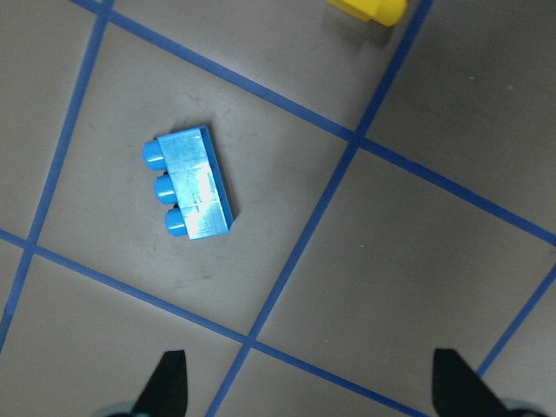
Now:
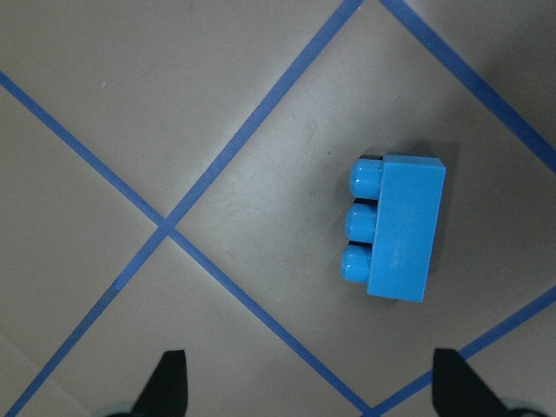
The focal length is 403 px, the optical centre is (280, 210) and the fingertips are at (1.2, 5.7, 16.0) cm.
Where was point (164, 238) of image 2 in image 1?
[32, 256]
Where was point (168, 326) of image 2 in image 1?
[66, 330]
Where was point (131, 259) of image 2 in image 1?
[12, 284]
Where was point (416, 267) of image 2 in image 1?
[214, 207]
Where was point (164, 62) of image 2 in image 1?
out of view
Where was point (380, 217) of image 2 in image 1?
[173, 179]
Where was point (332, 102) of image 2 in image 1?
[114, 109]
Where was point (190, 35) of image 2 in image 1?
out of view
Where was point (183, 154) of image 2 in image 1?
[21, 183]
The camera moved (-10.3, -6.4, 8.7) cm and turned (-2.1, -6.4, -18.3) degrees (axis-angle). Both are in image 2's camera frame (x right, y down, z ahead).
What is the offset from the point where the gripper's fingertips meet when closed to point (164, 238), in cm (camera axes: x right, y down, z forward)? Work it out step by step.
Match in image 1: (32, 256)
Lens distortion: small
With the camera's turn undone = (32, 256) rotated by (2.1, 6.4, 18.3) degrees = (90, 171)
Shift in x = 90 - 164 = -74 px
Pixels from centre = 90 - 280 = -190 px
Depth = (focal length * move right - pixels from centre * move ahead) / shift = (403 * (-10.3) - (-190) * 8.7) / (-74) = (-4150.9 - (-1653)) / (-74) = -2497.9 / (-74) = 33.8 cm
Right of the camera = (x - centre x) * depth / focal length = (164 - 280) * 33.8 / 403 = -9.7 cm
Down from the camera = (y - centre y) * depth / focal length = (238 - 210) * 33.8 / 403 = 2.3 cm
Offset = (right, down, depth) - fingertips = (-9.7, 2.3, 33.8) - (1.2, 5.7, 16.0) = (-10.9, -3.4, 17.8) cm
Between the fingers? no
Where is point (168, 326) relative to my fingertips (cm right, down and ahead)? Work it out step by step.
Match in image 1: (66, 330)
Lens distortion: small
With the camera's turn undone = (66, 330) rotated by (2.1, 6.4, 18.3) degrees = (99, 247)
Shift in y = 247 - 326 = -79 px
Pixels from centre = 247 - 210 = 37 px
Depth = (focal length * move down - pixels from centre * move ahead) / shift = (403 * (-6.4) - 37 * 8.7) / (-79) = (-2579.2 - 321.9) / (-79) = -2901.1 / (-79) = 36.7 cm
Right of the camera = (x - centre x) * depth / focal length = (168 - 280) * 36.7 / 403 = -10.2 cm
Down from the camera = (y - centre y) * depth / focal length = (326 - 210) * 36.7 / 403 = 10.6 cm
Offset = (right, down, depth) - fingertips = (-10.2, 10.6, 36.7) - (1.2, 5.7, 16.0) = (-11.4, 4.9, 20.7) cm
Between the fingers? no
